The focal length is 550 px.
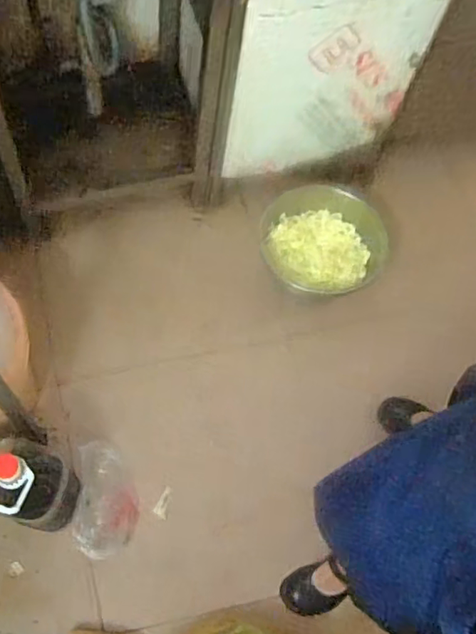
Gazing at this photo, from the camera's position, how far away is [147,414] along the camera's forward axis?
1374 mm

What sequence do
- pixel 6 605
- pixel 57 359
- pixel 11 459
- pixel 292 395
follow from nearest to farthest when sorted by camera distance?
1. pixel 11 459
2. pixel 6 605
3. pixel 57 359
4. pixel 292 395

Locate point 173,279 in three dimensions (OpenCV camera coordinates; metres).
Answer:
(-0.194, -0.088, 1.571)

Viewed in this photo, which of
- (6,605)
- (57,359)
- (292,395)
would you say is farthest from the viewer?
(292,395)

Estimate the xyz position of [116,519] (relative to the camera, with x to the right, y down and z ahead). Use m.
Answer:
(-0.286, 0.480, 1.196)

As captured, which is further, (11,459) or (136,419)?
(136,419)

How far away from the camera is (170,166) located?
164.5 centimetres

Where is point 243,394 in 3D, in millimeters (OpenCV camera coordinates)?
(3, 226, 1502)

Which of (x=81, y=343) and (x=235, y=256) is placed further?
(x=235, y=256)

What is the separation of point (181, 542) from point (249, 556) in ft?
0.575

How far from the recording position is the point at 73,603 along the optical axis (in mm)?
1097

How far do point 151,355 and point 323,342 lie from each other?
0.494 metres

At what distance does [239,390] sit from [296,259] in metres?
0.379

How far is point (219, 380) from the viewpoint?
58.61 inches

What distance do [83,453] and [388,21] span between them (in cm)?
113.2

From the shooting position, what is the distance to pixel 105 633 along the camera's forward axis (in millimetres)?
1077

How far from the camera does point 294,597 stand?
1.192 m

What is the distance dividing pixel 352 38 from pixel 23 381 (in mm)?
1027

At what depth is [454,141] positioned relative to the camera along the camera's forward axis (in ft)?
5.550

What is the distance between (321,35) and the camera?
129.8cm

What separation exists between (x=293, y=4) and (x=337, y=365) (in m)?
0.845

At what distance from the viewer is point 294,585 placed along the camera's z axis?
1.207 meters

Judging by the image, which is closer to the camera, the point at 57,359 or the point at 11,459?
the point at 11,459
